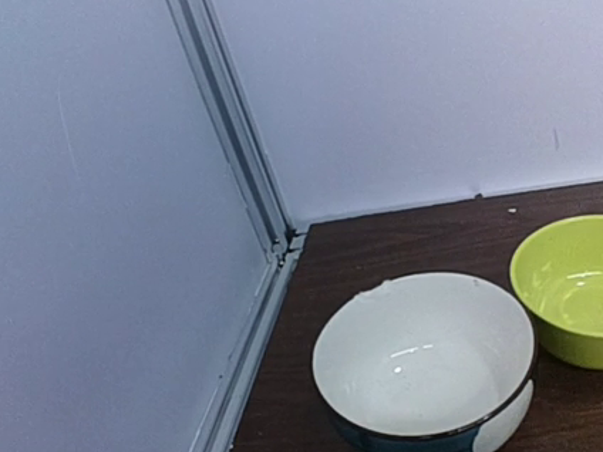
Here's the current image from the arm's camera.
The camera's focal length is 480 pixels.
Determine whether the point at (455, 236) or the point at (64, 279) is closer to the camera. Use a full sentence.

Checking the point at (455, 236) against the point at (64, 279), the one with less depth is the point at (64, 279).

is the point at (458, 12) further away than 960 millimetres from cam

No

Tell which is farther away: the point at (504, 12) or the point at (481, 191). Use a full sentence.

Of the point at (504, 12) and the point at (481, 191), the camera is farther from the point at (481, 191).

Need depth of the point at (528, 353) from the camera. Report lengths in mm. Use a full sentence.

The estimated depth of the point at (528, 353) from the camera is 197 millimetres.

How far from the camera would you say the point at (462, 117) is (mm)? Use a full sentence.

Seen from the camera, the point at (462, 117) lies at a depth of 443 millimetres.

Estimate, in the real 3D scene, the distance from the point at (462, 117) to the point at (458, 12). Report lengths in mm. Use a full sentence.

In the real scene, the point at (462, 117) and the point at (458, 12) are separated by 104 millimetres, point to point.

